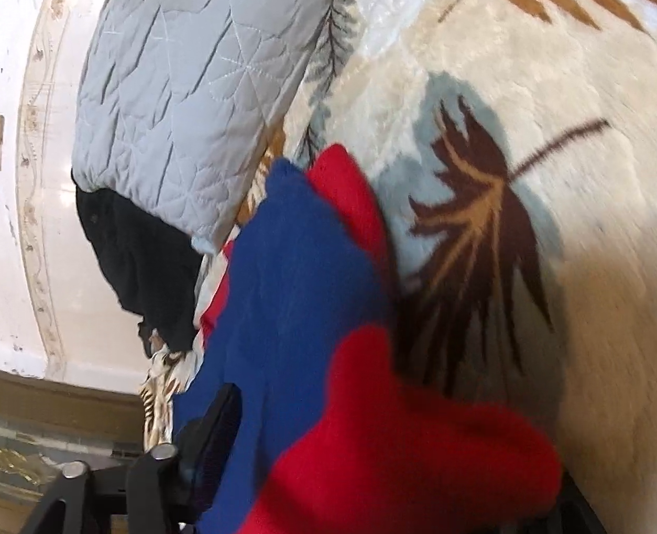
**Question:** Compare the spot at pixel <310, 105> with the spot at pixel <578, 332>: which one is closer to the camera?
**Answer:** spot at pixel <578, 332>

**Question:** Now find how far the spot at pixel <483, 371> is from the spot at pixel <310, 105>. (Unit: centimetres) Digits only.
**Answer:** 23.2

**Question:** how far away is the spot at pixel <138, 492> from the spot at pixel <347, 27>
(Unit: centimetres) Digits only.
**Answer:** 29.8

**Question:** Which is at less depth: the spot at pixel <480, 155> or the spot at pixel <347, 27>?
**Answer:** spot at pixel <480, 155>

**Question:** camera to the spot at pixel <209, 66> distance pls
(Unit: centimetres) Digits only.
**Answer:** 24.4

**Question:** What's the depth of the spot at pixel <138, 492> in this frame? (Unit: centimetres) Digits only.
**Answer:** 5.2

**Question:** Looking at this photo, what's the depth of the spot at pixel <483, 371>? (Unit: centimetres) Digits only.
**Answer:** 9.0

